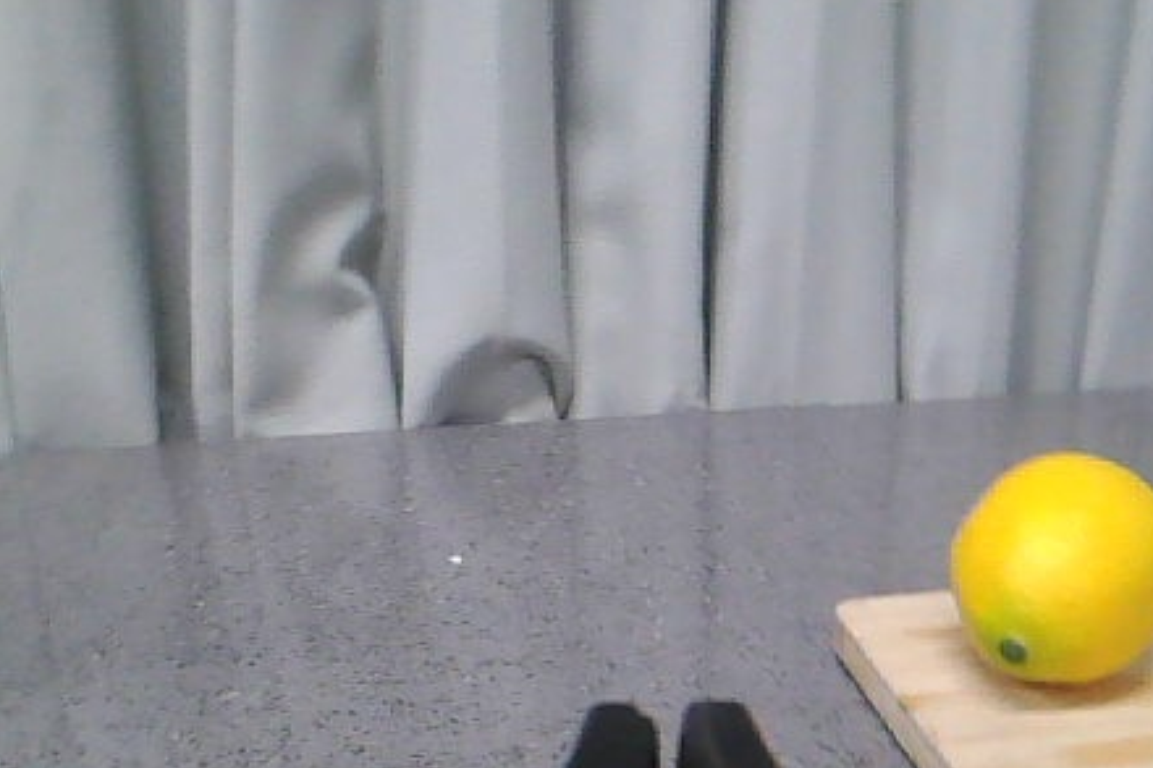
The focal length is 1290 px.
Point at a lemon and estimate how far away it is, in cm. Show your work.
Position in the image: (1067, 551)
Endpoints: (1025, 680), (1100, 456)
Size in pixels = √((1100 - 1025)² + (680 - 456)²) = 236 px
Real size ≈ 7.6 cm
Distance from the camera = focal length × real size / size in pixels = 1290 × 7.6 / 236 = 41.5 cm
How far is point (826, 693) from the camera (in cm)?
44.2
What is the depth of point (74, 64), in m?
0.66
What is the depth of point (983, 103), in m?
0.75
